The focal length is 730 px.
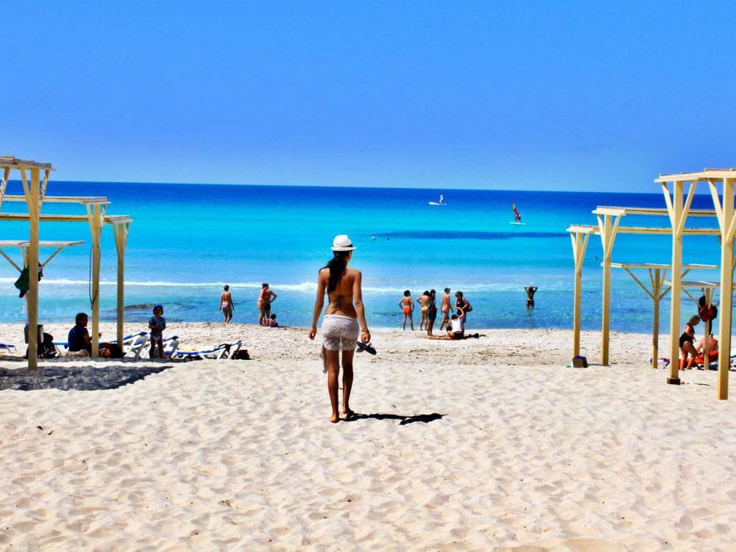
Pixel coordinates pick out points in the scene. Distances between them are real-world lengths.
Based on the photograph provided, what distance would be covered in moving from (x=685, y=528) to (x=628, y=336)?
13203 mm

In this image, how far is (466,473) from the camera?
17.1 ft

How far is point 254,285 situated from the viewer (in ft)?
97.4

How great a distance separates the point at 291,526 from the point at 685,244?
2427 inches

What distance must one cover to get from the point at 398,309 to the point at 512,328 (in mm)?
4744

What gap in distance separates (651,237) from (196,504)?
66.0 m

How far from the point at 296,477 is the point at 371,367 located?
4.22m

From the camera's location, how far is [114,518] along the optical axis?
4.29 metres

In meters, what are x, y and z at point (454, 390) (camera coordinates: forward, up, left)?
(7.82, -1.22, -0.92)

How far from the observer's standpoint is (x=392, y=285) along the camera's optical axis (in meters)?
29.7

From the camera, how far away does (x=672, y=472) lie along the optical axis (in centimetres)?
518

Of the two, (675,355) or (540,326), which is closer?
(675,355)

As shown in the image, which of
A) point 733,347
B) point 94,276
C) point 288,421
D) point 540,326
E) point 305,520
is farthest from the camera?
point 540,326

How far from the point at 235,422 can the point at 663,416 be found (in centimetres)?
387

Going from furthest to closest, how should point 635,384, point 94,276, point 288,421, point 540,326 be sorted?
1. point 540,326
2. point 94,276
3. point 635,384
4. point 288,421

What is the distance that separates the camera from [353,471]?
5.23 m

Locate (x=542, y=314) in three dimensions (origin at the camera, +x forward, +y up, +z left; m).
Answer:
(22.59, -1.21, -5.42)

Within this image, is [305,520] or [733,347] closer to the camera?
[305,520]

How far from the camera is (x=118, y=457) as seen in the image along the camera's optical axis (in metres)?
5.39

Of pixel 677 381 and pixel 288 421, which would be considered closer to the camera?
pixel 288 421

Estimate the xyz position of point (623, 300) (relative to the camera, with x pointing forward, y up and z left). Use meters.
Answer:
(25.17, -0.86, -8.85)

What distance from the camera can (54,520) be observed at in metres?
4.23

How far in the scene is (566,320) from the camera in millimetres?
21410
